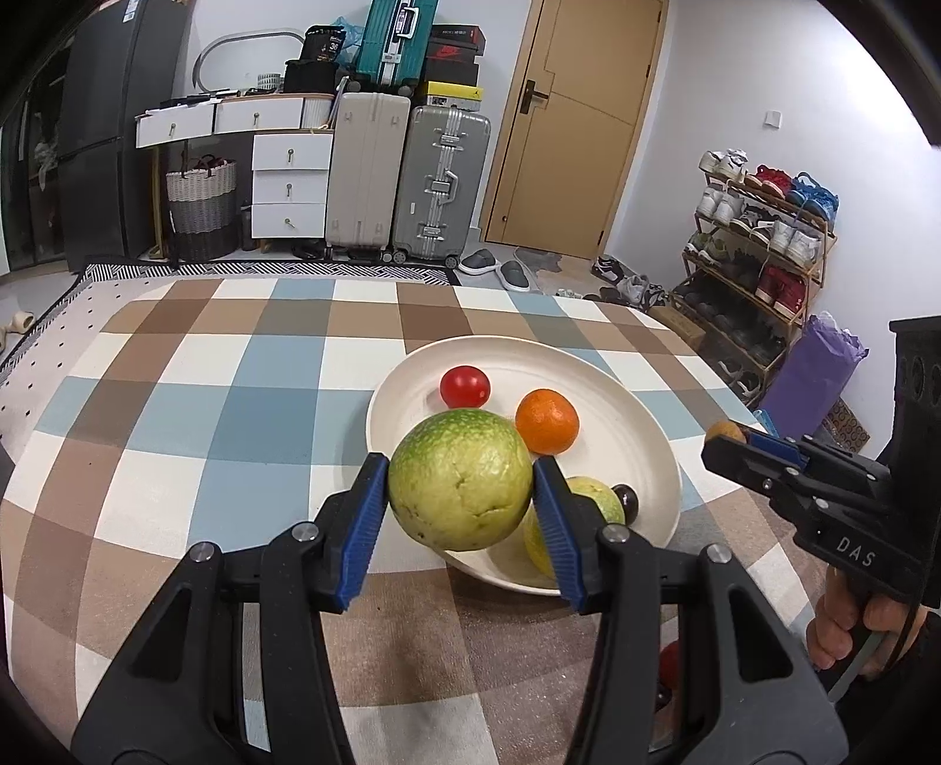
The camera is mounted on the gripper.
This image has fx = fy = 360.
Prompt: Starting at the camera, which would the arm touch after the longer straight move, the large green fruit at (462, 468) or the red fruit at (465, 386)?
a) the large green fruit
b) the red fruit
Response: b)

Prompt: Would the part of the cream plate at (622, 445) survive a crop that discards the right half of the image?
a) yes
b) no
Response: b)

